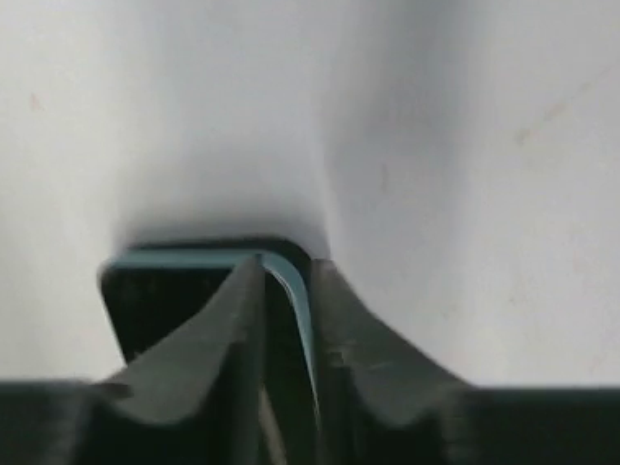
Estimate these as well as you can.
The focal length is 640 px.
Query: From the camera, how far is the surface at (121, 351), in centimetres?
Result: Around 22.3 centimetres.
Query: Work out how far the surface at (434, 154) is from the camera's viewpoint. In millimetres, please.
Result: Its depth is about 178 millimetres.
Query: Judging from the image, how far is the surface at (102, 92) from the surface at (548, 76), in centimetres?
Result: Just about 13.3 centimetres.
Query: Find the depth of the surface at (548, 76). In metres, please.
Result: Maybe 0.162 metres.
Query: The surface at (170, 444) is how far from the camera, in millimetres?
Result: Depth: 44 millimetres.
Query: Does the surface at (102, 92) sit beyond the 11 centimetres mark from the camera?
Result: yes
